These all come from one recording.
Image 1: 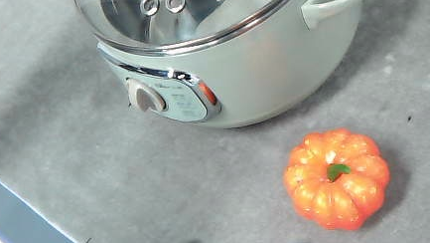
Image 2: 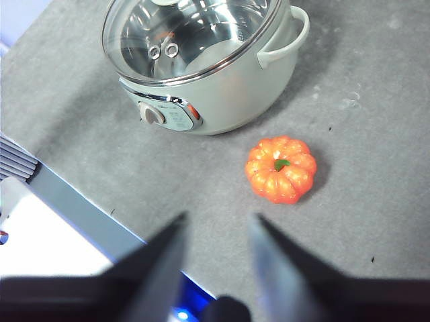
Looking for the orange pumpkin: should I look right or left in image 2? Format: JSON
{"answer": "right"}
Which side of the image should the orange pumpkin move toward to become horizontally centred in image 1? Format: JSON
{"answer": "left"}
